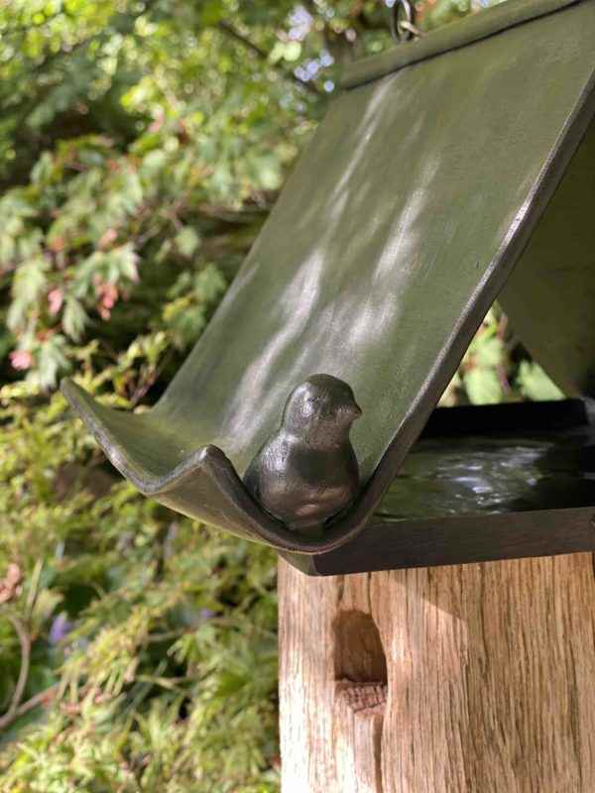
**Question:** Jaw opening for the metal bird figurine? In centimetres, please.
**Answer:** 3.3cm

**Question:** What is the real-world size of the metal bird figurine at its longest? In centimetres, please.
**Answer:** 5.3cm

